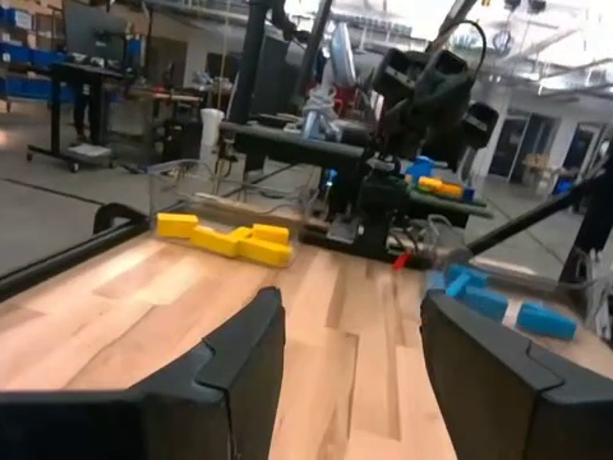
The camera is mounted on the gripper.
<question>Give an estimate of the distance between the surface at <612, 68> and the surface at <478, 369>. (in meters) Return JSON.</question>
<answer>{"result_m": 5.398}</answer>
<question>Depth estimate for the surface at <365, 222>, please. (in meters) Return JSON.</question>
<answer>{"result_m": 0.750}</answer>
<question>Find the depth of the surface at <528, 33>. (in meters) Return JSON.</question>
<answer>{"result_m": 4.375}</answer>
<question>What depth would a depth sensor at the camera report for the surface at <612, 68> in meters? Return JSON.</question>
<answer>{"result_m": 4.145}</answer>
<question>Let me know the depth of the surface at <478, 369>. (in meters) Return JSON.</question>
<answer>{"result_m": 0.074}</answer>
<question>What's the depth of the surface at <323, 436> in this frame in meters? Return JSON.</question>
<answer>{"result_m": 0.328}</answer>
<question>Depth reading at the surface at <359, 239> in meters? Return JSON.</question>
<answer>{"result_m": 0.757}</answer>
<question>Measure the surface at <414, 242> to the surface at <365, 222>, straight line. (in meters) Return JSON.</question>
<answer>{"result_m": 0.106}</answer>
